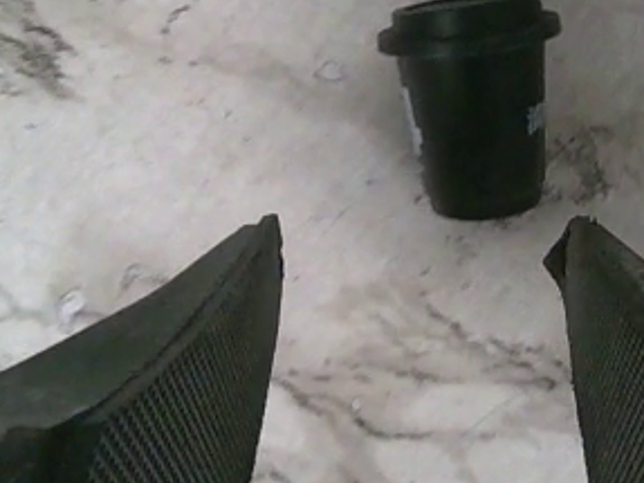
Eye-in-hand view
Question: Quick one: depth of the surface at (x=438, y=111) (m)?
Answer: 0.167

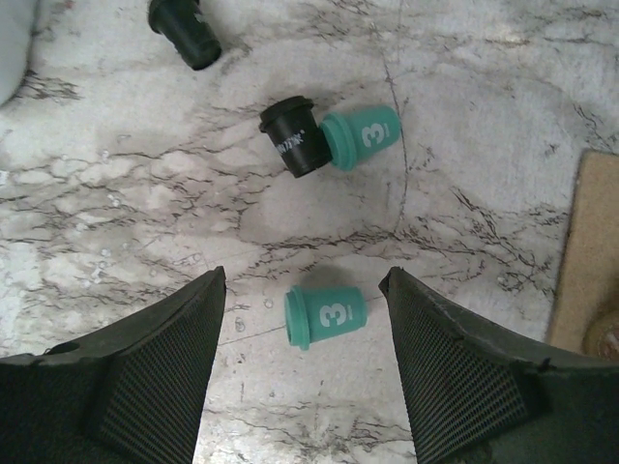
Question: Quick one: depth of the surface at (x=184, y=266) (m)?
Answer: 0.239

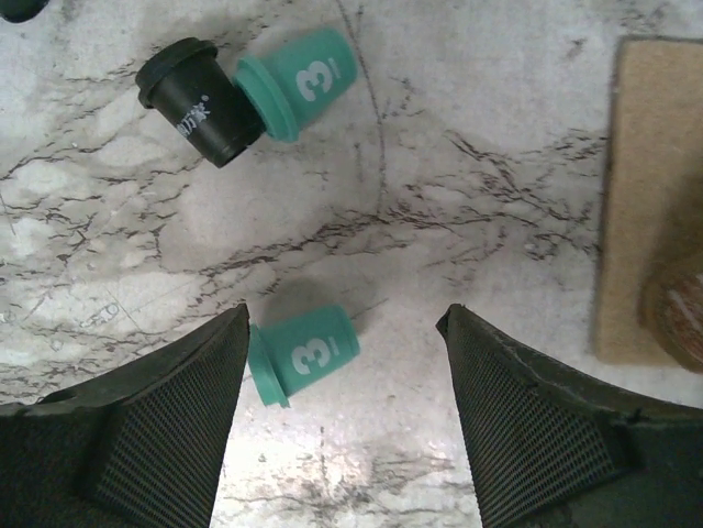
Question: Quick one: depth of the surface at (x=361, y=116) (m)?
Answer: 0.193

